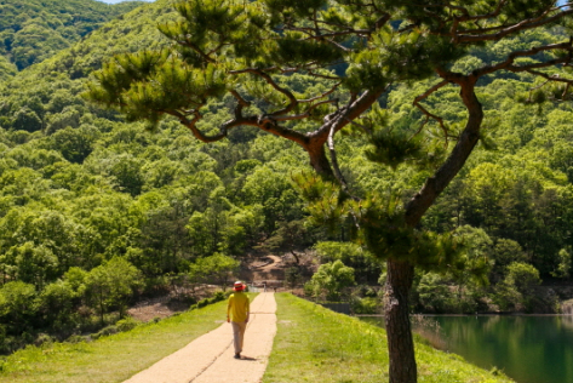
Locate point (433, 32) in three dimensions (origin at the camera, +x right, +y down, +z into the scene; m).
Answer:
(1.80, -1.97, 7.38)

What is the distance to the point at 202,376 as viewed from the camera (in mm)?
10489

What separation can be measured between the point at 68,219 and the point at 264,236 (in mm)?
28828

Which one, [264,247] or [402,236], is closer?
[402,236]

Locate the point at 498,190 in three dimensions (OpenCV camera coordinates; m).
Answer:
(24.86, -0.21, 72.65)

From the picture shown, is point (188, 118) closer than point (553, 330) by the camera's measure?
Yes

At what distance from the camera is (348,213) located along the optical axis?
700 cm

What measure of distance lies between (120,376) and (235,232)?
54712 mm

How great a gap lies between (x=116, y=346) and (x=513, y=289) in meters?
48.8

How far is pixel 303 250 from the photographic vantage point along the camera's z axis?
73.1 metres

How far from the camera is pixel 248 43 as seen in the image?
323 inches

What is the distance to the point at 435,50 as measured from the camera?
659 cm

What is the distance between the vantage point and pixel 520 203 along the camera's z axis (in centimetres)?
7016

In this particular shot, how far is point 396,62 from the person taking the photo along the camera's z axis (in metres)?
6.65

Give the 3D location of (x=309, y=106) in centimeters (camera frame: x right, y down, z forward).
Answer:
(34, -130, 900)

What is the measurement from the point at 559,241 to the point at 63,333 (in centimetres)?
5298

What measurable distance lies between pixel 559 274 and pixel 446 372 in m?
58.9

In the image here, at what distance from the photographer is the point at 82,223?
195 feet

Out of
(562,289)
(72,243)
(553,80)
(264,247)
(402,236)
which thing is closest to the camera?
(402,236)

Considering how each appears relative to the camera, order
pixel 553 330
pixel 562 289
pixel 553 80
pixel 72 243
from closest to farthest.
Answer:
pixel 553 80 < pixel 553 330 < pixel 72 243 < pixel 562 289

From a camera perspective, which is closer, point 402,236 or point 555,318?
point 402,236

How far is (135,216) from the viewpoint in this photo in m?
62.4

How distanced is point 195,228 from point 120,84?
5354 cm
